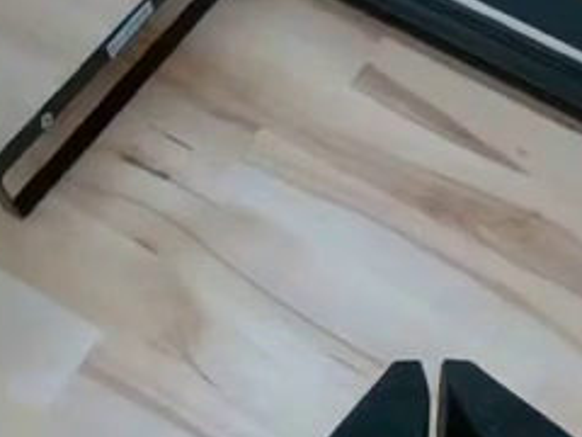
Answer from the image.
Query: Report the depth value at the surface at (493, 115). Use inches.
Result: 17
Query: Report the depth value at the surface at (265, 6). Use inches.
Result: 18
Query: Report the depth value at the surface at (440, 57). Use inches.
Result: 17
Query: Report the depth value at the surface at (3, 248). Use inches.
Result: 15
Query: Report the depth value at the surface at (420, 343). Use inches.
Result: 14
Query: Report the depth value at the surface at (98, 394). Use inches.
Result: 14
